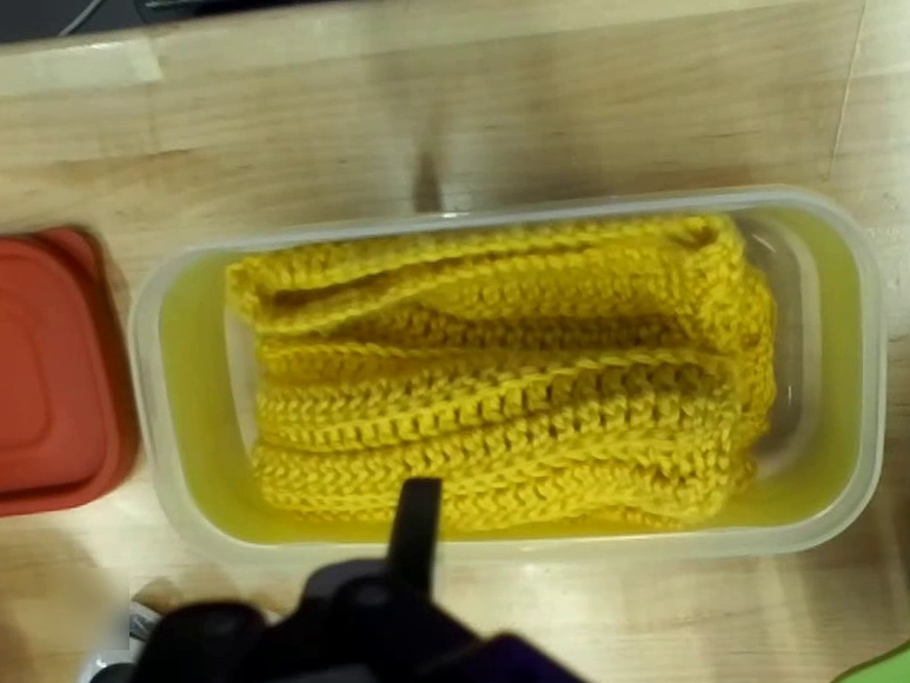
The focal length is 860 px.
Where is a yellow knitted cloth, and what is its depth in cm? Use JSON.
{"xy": [529, 363], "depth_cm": 26.6}
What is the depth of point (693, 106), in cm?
31.2
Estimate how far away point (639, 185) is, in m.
0.321
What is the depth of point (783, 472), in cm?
32.8
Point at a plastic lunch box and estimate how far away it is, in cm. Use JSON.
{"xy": [805, 498], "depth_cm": 29.8}
